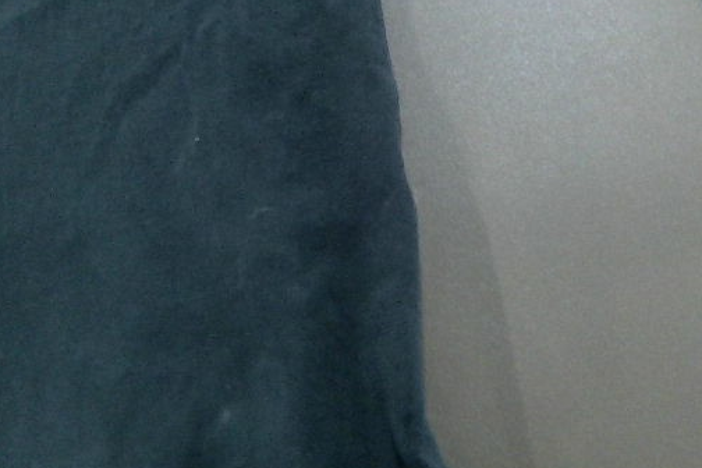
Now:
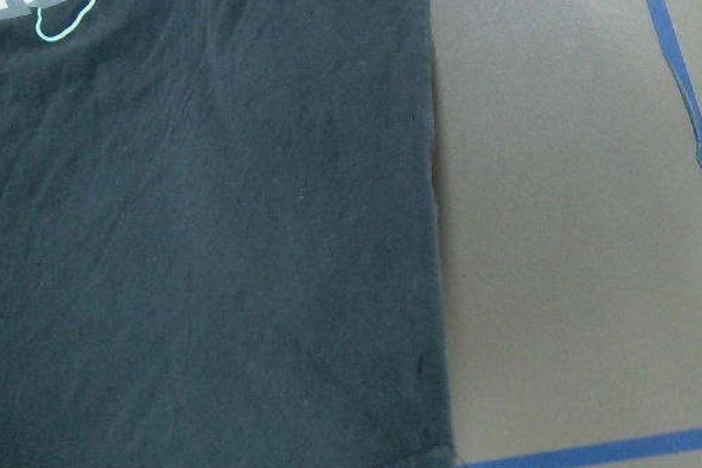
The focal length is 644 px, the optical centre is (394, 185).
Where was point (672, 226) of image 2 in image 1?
[648, 90]
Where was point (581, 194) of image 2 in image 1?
[490, 36]
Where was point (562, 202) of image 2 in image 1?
[455, 49]
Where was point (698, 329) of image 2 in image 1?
[692, 275]
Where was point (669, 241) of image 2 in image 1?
[642, 115]
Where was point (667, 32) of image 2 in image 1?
out of view
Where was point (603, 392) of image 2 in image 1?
[498, 390]
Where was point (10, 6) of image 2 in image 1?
out of view
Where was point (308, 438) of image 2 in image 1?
out of view
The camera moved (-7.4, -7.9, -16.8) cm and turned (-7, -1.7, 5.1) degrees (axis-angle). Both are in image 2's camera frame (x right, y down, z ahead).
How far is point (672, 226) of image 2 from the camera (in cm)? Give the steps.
In image 1: (648, 90)
Lens distortion: small
Corrected for the turn = (648, 90) rotated by (7, 1.7, -5.1) degrees = (664, -18)
Shift in y = -18 - 226 = -244 px
Pixels from centre = -18 - 185 = -203 px
Depth = (focal length × move down - pixels from centre × move ahead) / shift = (644 × (-7.9) - (-203) × (-16.8)) / (-244) = (-5087.6 - 3410.4) / (-244) = -8498 / (-244) = 34.8 cm
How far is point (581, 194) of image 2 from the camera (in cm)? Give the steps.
In image 1: (490, 36)
Lens distortion: small
Corrected for the turn = (490, 36) rotated by (7, 1.7, -5.1) degrees = (496, -60)
Shift in y = -60 - 194 = -254 px
Pixels from centre = -60 - 185 = -245 px
Depth = (focal length × move down - pixels from centre × move ahead) / shift = (644 × (-7.9) - (-245) × (-16.8)) / (-254) = (-5087.6 - 4116) / (-254) = -9203.6 / (-254) = 36.2 cm
